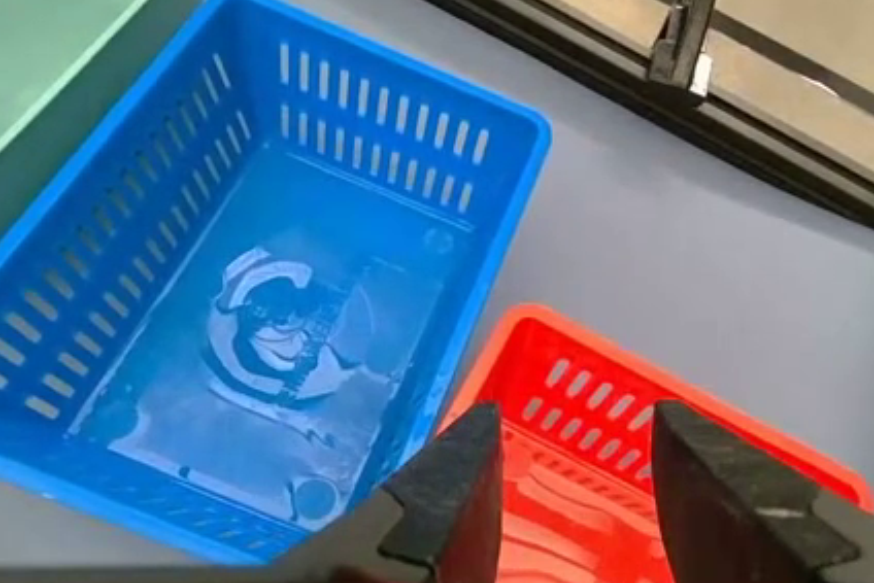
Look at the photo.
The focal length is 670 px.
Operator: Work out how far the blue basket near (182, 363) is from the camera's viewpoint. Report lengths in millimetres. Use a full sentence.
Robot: From the lens, the blue basket near (182, 363) is about 211 mm away.
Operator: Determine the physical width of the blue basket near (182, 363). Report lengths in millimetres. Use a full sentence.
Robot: Measured across, the blue basket near (182, 363) comes to 111 mm.
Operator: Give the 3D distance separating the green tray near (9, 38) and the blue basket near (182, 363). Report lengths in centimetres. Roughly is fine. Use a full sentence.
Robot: The estimated distance from the blue basket near (182, 363) to the green tray near (9, 38) is 14 cm.
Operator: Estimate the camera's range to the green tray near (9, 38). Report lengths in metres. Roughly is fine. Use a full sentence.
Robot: The green tray near (9, 38) is at a depth of 0.24 m.
